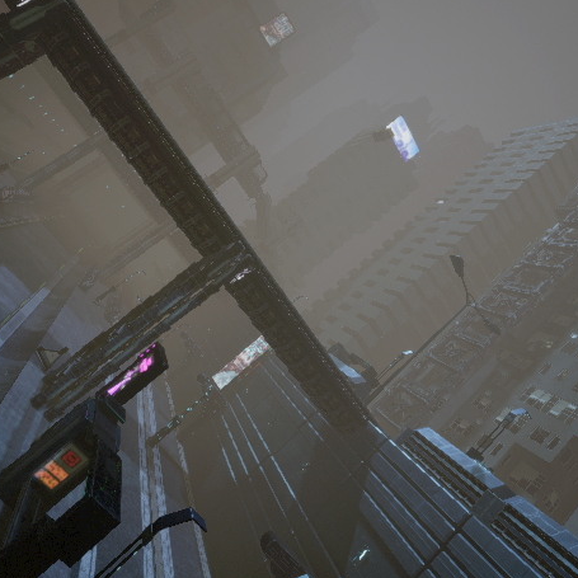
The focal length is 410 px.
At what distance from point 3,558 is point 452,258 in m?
30.9

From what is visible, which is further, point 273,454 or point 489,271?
point 489,271

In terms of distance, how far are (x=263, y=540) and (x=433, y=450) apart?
9681 mm

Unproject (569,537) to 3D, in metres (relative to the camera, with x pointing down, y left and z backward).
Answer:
(9.32, -10.67, -16.61)

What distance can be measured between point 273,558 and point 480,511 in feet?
29.9

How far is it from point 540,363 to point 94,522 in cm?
3987

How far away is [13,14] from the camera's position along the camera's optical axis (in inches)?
611

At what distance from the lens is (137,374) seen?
17102mm

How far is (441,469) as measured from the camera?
21.1 metres

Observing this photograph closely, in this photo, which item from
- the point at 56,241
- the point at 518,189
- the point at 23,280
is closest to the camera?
the point at 23,280

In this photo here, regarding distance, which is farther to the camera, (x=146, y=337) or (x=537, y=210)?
(x=537, y=210)

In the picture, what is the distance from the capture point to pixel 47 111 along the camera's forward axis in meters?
70.3

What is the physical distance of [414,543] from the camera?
1881cm

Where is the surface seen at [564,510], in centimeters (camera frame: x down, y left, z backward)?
(1686, -2137, -3363)

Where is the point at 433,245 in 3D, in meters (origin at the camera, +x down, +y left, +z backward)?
(-7.43, -23.73, -66.32)

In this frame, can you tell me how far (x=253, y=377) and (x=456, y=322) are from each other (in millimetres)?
26489

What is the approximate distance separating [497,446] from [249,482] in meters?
21.6

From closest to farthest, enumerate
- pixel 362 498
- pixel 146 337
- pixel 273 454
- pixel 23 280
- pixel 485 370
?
pixel 146 337 < pixel 362 498 < pixel 273 454 < pixel 23 280 < pixel 485 370

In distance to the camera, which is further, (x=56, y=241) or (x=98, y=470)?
(x=56, y=241)

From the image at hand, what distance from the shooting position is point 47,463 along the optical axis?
1414cm

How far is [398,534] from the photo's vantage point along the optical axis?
19.5m

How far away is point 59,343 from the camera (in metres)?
26.5

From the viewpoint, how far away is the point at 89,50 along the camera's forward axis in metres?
16.2
